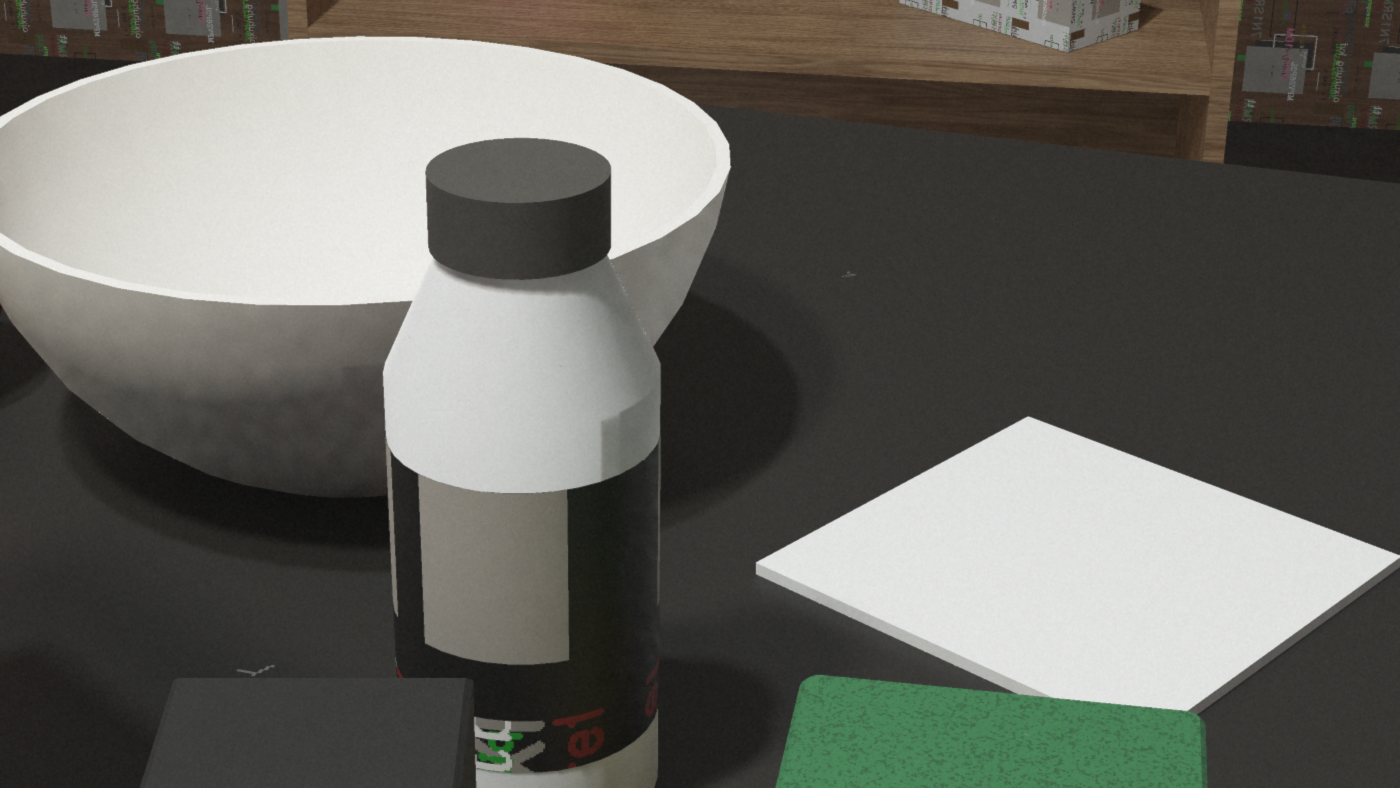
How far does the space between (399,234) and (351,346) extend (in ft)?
0.483

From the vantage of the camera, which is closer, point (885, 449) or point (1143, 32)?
point (885, 449)

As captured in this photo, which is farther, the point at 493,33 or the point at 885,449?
the point at 493,33

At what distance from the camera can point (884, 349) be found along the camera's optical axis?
623 mm

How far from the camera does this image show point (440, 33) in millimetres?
1602

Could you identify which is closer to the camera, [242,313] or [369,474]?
[242,313]

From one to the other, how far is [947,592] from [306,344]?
0.138m

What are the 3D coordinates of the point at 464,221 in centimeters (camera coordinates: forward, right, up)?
(39.6, -3.7, 2.7)

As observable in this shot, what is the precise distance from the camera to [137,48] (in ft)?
12.543

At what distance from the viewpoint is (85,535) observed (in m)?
0.532

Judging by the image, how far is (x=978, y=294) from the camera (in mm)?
655

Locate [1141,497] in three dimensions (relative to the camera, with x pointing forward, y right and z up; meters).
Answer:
(0.548, 0.096, -0.023)

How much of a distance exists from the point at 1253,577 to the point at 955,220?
209 mm

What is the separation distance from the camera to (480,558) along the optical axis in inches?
16.17

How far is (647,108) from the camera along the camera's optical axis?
59.8 centimetres

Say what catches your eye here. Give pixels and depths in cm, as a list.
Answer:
- bowl [302, 220]: 62.6 cm

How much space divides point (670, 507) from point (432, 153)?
13.4cm

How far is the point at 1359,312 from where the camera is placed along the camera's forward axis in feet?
2.125
